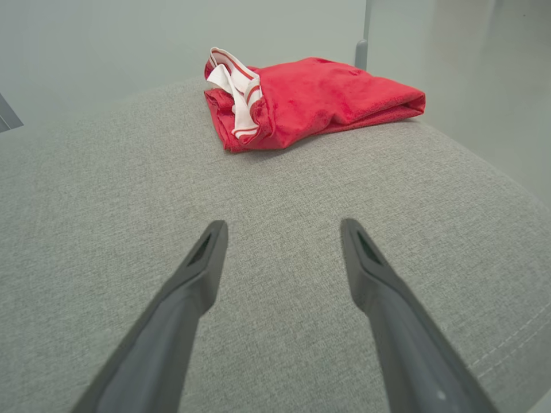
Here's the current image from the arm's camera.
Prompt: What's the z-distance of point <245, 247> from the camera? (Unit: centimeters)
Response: around 18.8cm

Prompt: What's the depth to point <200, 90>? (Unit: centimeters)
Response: around 37.7cm

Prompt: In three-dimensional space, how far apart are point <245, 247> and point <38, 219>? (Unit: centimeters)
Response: around 16.9cm

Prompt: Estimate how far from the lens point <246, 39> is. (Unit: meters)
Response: around 0.746m

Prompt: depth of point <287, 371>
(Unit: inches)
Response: around 5.7in

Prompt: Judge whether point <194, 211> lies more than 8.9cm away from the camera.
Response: yes

